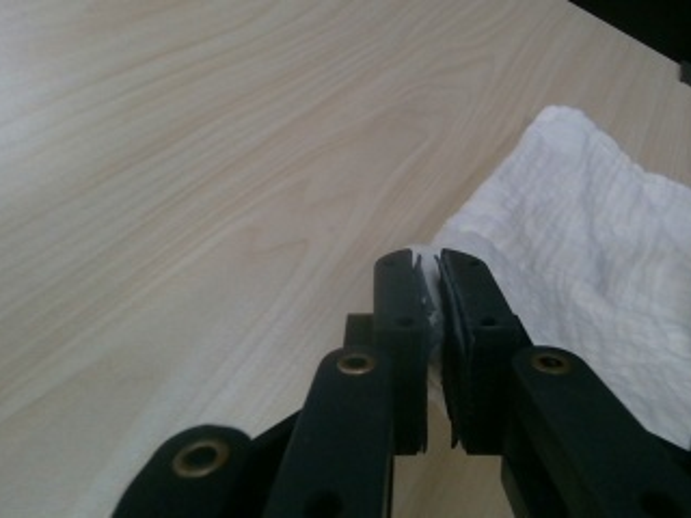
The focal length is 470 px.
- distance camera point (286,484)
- The z-distance from the camera to point (286,484) is 5.1 cm.
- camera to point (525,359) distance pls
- In camera coordinates, point (525,359) has a depth of 7.0 cm.
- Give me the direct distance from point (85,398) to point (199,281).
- Straight-line distance, point (85,398) to point (199,281): 5.5 cm.
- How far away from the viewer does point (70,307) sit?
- The distance from the camera to point (70,307) is 17.4 cm.
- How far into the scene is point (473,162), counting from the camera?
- Point (473,162) appears at a camera distance of 27.1 cm.
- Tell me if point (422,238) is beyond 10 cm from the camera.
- Yep.
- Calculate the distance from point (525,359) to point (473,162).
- Between point (525,359) and point (473,162), the distance is 21.9 cm.
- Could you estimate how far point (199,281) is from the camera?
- The range from the camera to point (199,281) is 19.0 cm.
